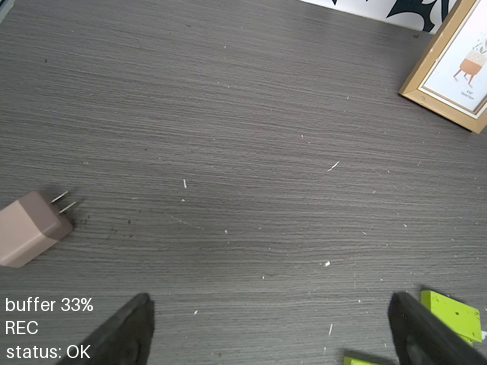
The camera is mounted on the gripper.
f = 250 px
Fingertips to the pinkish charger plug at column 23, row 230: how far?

22.2 cm

